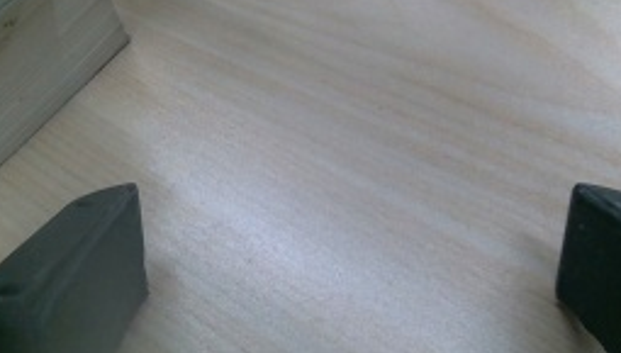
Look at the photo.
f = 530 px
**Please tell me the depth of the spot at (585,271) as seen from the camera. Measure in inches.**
3.3

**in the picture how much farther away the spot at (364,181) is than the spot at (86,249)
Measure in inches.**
1.7

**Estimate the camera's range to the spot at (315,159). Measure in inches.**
4.6

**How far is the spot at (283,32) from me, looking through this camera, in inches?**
5.3

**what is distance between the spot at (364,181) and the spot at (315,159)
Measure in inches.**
0.5

